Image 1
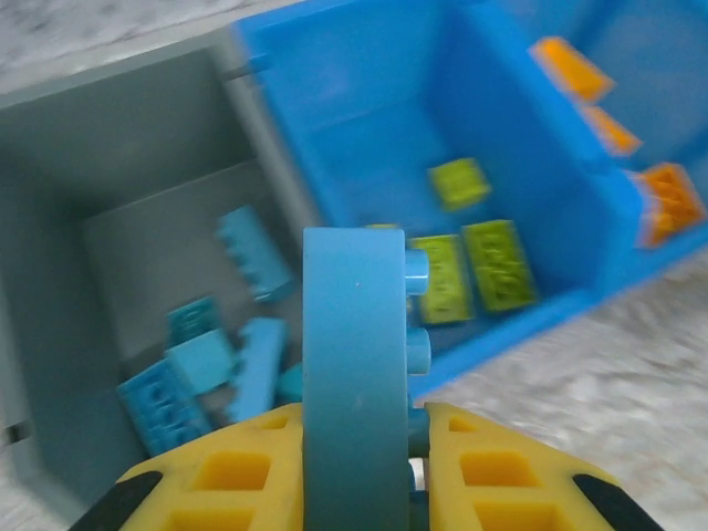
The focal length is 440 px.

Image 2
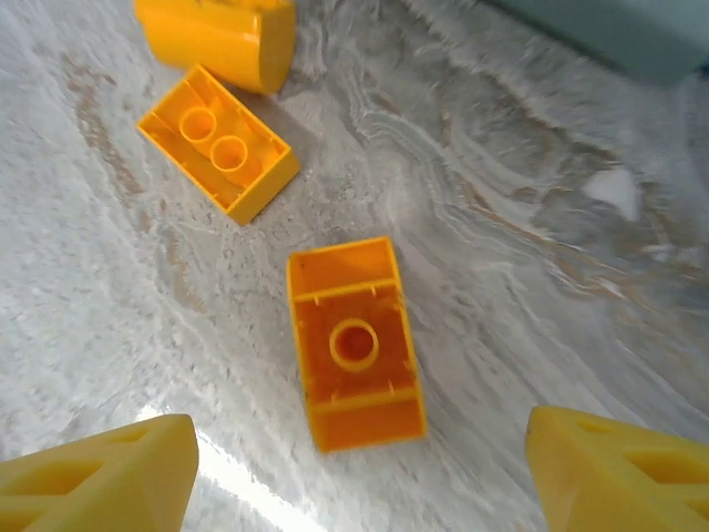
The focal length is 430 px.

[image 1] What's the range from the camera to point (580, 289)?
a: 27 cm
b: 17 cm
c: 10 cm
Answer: a
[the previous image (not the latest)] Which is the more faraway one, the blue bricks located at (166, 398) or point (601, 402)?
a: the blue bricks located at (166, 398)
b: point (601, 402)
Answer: b
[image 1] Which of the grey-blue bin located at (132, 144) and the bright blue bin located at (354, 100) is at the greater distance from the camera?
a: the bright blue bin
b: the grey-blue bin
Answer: a
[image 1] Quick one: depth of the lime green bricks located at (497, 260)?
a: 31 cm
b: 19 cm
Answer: a
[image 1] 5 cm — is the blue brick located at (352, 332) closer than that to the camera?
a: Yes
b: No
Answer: b
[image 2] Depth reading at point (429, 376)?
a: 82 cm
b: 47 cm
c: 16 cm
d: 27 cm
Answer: c
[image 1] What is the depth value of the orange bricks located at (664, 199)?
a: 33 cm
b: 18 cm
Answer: a
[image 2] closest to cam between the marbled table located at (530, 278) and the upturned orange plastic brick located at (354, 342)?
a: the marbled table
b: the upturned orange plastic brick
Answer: b
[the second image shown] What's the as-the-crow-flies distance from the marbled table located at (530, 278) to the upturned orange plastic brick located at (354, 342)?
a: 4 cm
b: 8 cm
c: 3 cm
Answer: b
